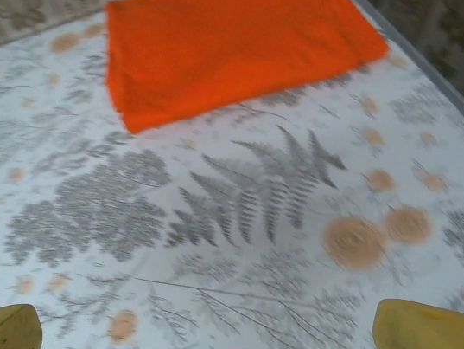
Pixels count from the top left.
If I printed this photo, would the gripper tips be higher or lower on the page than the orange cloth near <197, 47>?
Lower
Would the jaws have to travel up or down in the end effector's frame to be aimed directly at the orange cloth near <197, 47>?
Up
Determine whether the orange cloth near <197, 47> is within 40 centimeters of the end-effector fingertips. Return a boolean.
True
